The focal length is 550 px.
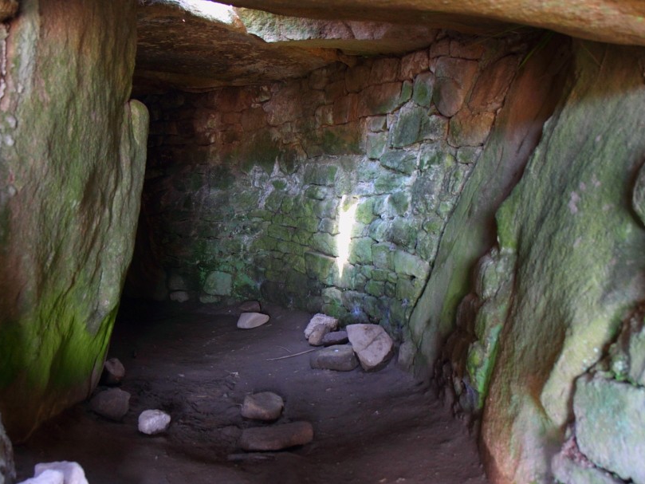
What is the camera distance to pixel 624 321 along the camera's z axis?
1832mm

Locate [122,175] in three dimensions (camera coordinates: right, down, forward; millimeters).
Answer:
(-1060, -355, 2858)

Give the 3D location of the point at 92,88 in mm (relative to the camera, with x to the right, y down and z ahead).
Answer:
(-1025, -684, 2402)

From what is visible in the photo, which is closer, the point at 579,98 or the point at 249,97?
the point at 579,98

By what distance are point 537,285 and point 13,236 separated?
2019 mm

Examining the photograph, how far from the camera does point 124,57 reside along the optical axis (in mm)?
2723

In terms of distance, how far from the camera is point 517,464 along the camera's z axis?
212 centimetres

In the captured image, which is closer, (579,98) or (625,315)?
(625,315)

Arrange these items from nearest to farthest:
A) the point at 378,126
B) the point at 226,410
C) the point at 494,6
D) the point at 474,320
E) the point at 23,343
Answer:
the point at 494,6 < the point at 23,343 < the point at 474,320 < the point at 226,410 < the point at 378,126

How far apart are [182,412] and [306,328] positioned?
145 cm

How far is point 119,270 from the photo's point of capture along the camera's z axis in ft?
9.37

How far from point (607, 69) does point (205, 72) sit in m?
3.70

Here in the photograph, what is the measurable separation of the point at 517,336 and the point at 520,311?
0.11 m

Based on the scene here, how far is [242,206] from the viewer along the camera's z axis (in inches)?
224

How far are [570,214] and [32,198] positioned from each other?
81.0 inches

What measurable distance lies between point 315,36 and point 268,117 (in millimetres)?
1781

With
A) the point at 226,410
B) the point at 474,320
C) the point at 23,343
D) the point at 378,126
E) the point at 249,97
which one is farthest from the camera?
the point at 249,97

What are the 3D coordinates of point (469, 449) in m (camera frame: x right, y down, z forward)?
(0.66, 0.94, 2.54)

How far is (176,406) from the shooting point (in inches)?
135

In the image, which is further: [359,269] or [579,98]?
[359,269]

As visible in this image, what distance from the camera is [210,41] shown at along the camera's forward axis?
13.2 feet

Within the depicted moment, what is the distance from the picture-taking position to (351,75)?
4.33 m

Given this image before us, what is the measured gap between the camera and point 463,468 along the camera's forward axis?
2431mm
